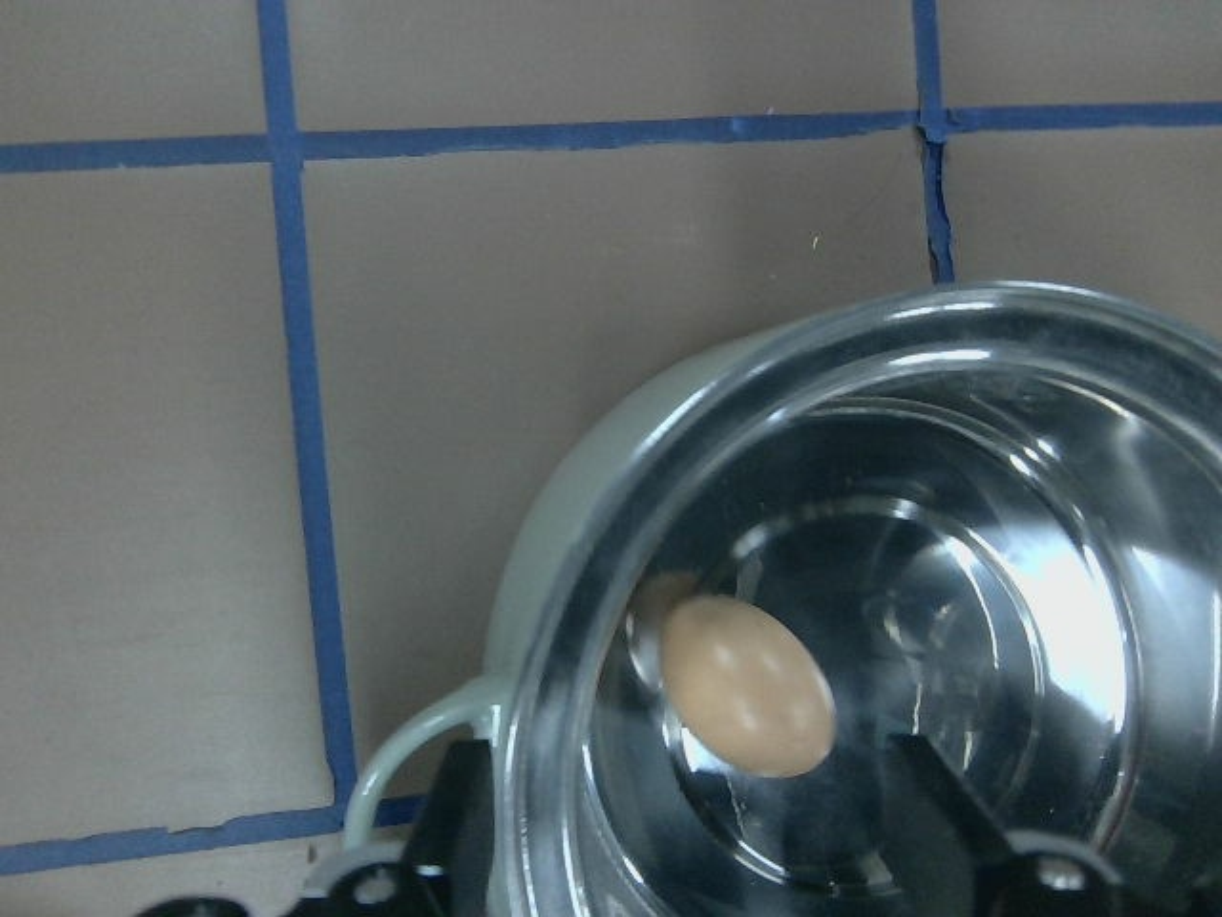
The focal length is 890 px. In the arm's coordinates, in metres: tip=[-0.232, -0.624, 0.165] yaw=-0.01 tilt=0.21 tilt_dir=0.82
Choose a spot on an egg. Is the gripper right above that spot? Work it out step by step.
Egg: at (745, 686)
Going straight down, the gripper lands at: (588, 637)
Gap right in the image ≈ 0.038 m
Gap up in the image ≈ -0.005 m
Image right, in the arm's axes = (cos(yaw), sin(yaw)) = (cos(-0.01), sin(-0.01)) = (1.000, -0.010)
Image up, in the arm's axes = (-sin(yaw), cos(yaw)) = (0.010, 1.000)
Move = gap right * image right + gap up * image up = 0.038 * (1.000, -0.010) + (-0.005) * (0.010, 1.000) = (0.038, -0.005) m
Target = tip + move = (-0.232, -0.624) + (0.038, -0.005) = (-0.194, -0.629) m
Length of the move = sqrt(0.038^2 + (-0.005)^2) = 0.038 m
Lined up (within 0.02 m)? 0.038 >= 0.02, so no
